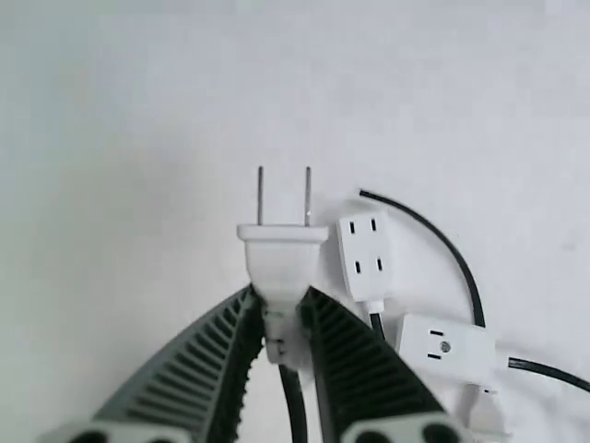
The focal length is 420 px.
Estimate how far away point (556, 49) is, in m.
0.262
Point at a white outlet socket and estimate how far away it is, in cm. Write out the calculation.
Position in the image: (364, 250)
Edge pixels: (361, 214), (367, 303)
Size in pixels = √((367 − 361)² + (303 − 214)²) = 89 px
Actual size ≈ 5.3 cm
Distance from the camera = focal length × actual size ÷ size in pixels = 420 × 5.3 ÷ 89 = 25.0 cm
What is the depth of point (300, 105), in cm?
27.1
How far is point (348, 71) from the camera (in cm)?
26.9
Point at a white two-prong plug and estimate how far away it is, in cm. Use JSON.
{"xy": [280, 248], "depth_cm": 12.0}
